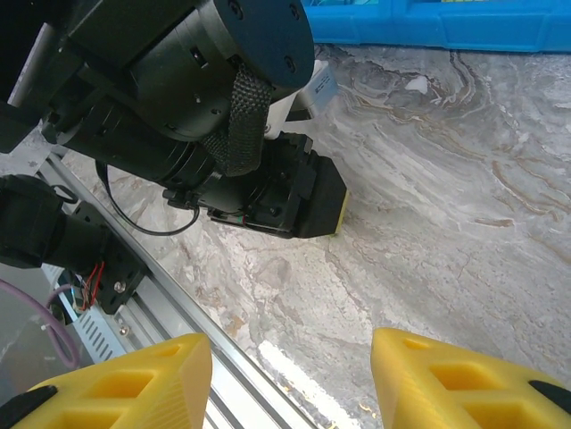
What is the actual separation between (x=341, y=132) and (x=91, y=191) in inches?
15.65

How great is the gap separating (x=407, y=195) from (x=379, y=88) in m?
0.122

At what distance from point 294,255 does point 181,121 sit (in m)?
0.203

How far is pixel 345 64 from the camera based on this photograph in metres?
0.375

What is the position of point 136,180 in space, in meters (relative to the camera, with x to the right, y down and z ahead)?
(-0.207, -0.048, 0.479)

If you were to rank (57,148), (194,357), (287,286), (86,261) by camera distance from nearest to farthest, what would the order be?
(194,357) < (287,286) < (86,261) < (57,148)

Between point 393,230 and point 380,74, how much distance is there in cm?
16.6

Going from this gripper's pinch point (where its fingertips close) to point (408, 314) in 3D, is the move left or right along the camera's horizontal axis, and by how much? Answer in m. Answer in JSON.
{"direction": "right", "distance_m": 0.088}

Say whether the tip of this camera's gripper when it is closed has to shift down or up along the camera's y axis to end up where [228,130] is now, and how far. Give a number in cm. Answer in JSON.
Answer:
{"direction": "up", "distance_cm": 7.1}

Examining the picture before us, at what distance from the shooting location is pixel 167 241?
0.405 m

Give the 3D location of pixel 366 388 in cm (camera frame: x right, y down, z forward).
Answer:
(5.7, 12.5, 24.9)

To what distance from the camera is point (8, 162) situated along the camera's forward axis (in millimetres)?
606

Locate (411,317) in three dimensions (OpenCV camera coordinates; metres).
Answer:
(0.091, 0.075, 0.252)

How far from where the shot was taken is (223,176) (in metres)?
0.197

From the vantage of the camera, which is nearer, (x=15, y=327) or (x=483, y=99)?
(x=483, y=99)

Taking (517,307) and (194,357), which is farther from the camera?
(517,307)

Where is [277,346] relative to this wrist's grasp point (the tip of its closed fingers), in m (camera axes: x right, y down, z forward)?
(-0.009, 0.075, 0.200)

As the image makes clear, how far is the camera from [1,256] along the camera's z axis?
334 mm

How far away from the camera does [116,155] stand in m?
0.161

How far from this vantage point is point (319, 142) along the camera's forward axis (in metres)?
0.352

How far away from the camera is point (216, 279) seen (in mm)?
350

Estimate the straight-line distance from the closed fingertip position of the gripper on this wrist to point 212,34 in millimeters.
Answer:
94

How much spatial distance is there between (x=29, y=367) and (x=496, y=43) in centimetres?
61.8

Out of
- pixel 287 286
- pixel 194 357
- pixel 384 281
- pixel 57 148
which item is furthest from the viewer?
pixel 57 148

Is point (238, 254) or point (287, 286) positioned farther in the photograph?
point (238, 254)

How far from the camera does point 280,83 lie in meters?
0.120
